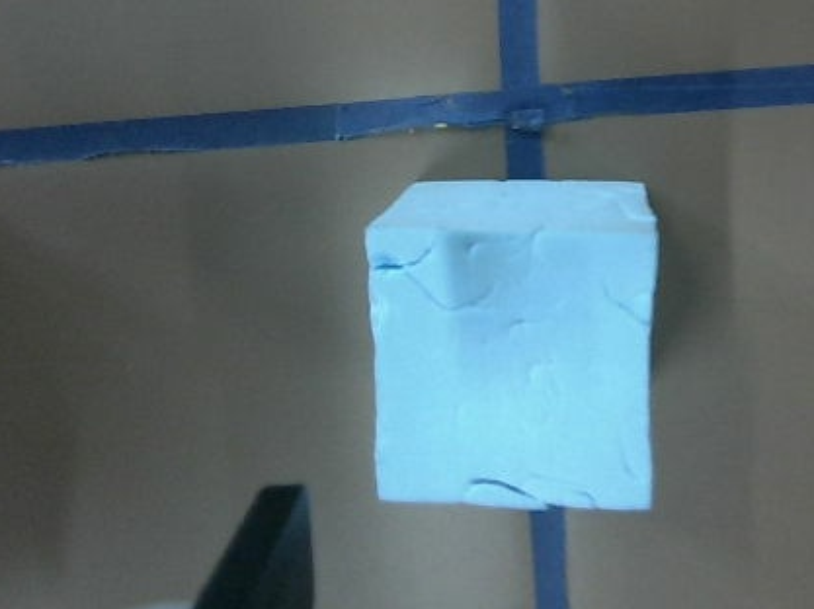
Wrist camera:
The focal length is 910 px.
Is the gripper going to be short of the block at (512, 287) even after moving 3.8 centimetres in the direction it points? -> no
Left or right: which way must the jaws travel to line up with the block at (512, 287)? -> left
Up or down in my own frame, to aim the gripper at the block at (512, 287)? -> up
